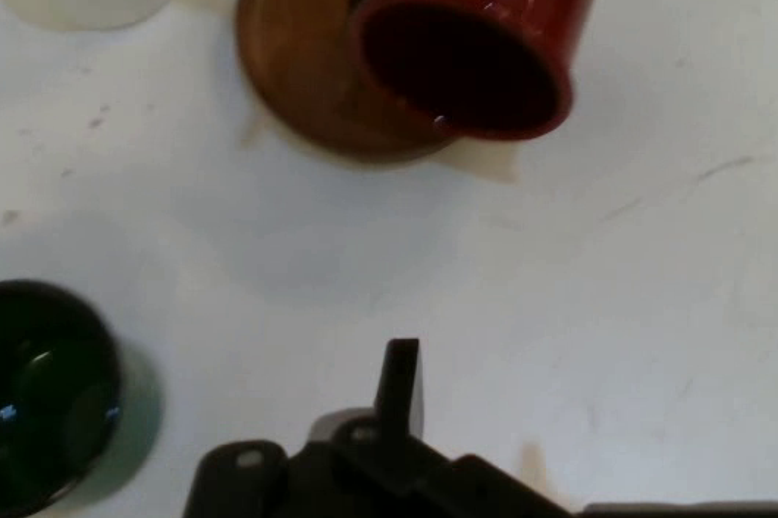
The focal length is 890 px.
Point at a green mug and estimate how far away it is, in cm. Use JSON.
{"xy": [40, 394], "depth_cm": 41.1}
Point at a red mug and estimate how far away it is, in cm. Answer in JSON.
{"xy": [488, 6], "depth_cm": 33.4}
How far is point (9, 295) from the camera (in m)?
0.355
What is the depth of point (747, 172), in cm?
45.0
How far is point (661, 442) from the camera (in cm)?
40.8
